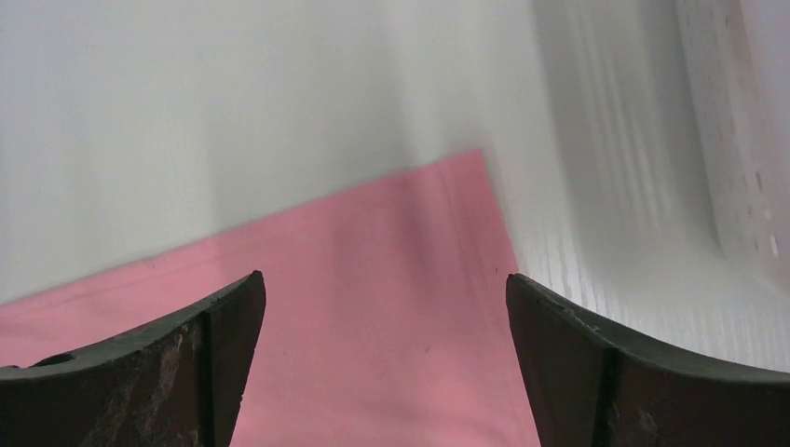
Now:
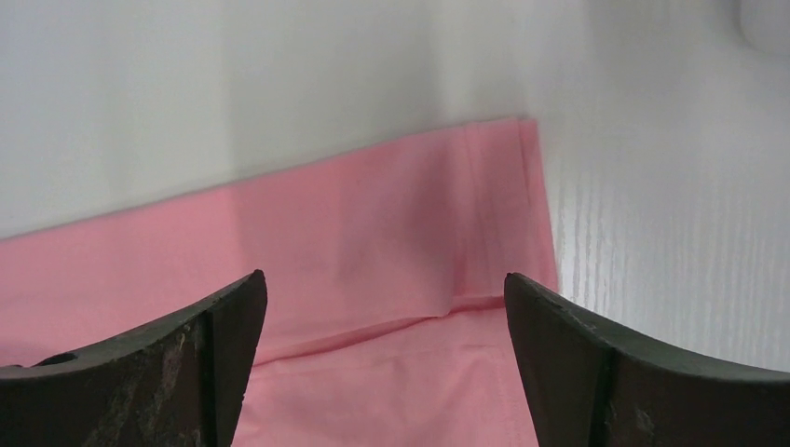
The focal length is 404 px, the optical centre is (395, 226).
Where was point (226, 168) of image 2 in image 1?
hidden
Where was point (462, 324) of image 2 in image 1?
out of view
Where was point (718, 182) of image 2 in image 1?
hidden
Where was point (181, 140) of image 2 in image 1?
hidden
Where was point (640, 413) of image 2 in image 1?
on the gripper
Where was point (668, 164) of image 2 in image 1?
hidden
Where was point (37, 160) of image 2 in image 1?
hidden
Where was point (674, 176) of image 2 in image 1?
hidden
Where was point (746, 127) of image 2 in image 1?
[745, 335]
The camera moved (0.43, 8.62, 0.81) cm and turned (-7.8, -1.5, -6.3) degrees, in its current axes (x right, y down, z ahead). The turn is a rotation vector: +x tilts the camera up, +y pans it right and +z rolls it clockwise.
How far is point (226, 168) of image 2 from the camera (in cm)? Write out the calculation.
In image 1: hidden, so can't triangulate
Depth by eye ≈ 22.7 cm
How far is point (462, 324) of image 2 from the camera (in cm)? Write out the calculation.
In image 1: out of view, so can't triangulate
Depth by eye ≈ 20.8 cm
